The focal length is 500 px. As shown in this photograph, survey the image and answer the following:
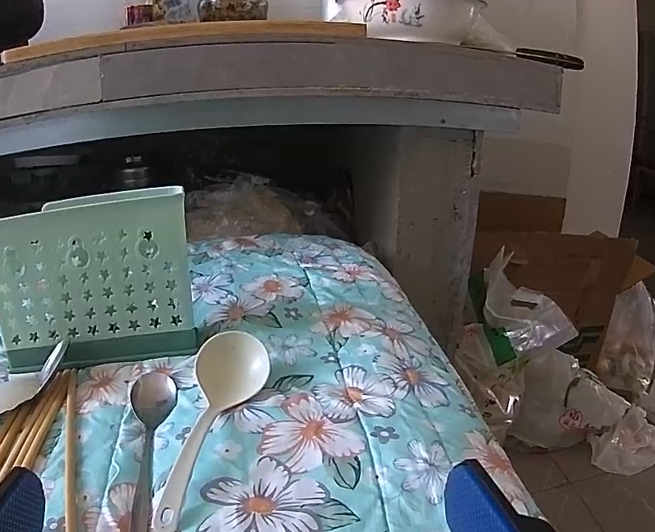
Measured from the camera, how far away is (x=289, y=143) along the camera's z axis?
1.075 metres

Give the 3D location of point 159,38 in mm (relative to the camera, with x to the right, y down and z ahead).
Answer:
(-182, -272, 512)

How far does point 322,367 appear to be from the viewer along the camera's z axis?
39.3 cm

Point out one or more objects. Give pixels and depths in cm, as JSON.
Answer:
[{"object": "concrete counter", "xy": [248, 73], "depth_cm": 53.9}, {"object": "cardboard box", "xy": [562, 291], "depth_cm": 104.9}, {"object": "floral-covered table", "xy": [325, 485], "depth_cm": 28.1}, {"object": "green perforated utensil holder", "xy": [89, 276], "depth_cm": 37.9}, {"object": "white ladle", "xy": [213, 396], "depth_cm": 35.1}]

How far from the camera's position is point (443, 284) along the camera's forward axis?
0.763m

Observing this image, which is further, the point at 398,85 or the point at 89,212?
the point at 398,85

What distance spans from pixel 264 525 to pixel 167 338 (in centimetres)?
21.2

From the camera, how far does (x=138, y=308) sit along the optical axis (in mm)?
400

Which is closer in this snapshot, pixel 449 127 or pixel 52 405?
pixel 52 405

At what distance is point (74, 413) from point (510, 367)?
73.6 centimetres

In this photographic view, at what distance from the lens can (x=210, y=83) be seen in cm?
53.3

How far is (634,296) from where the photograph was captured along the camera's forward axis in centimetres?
122.3

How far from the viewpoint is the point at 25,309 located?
0.369 m

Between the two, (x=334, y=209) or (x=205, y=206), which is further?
(x=334, y=209)

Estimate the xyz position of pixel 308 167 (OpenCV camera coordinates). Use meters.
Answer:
(-0.037, -0.218, 1.082)

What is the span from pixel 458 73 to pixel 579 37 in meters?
0.926

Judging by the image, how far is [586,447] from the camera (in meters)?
1.011

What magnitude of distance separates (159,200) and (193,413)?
171 millimetres
